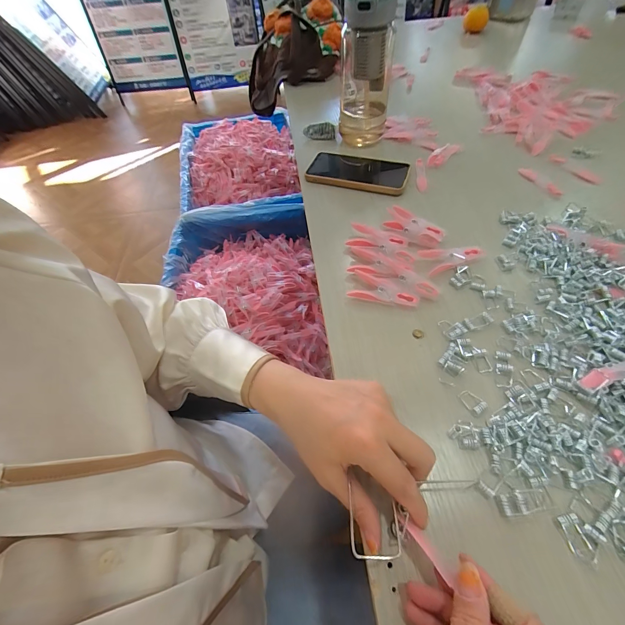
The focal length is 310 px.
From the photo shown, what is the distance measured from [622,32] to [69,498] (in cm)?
151.4

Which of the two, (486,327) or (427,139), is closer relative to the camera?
(486,327)

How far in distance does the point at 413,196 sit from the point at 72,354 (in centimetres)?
45.2

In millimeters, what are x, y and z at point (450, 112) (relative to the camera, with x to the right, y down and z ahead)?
(304, -442, 682)

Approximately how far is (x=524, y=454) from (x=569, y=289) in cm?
20.0

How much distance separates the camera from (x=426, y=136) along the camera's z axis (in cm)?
53.3

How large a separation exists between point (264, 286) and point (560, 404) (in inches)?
25.97

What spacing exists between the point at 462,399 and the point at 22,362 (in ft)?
1.08

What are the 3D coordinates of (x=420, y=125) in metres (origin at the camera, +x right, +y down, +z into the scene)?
(0.195, -0.337, 0.557)

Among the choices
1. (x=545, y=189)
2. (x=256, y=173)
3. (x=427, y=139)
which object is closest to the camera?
(x=545, y=189)

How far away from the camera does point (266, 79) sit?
0.74m

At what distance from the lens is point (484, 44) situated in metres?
0.86

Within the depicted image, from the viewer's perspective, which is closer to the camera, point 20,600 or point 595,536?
point 20,600

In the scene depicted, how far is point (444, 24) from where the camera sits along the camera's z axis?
919 millimetres

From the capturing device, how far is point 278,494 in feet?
1.30

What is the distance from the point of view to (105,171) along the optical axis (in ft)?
7.09

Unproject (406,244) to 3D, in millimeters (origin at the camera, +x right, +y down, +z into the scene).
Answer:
(120, -87, 392)

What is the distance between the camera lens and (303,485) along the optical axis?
426 millimetres

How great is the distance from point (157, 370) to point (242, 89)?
8.583 ft

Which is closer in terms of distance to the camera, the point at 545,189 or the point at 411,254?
the point at 411,254

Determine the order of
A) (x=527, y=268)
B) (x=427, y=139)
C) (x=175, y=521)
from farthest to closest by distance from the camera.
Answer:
(x=427, y=139) → (x=527, y=268) → (x=175, y=521)

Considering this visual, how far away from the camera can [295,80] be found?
0.72m

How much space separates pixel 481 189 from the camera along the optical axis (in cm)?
47.5
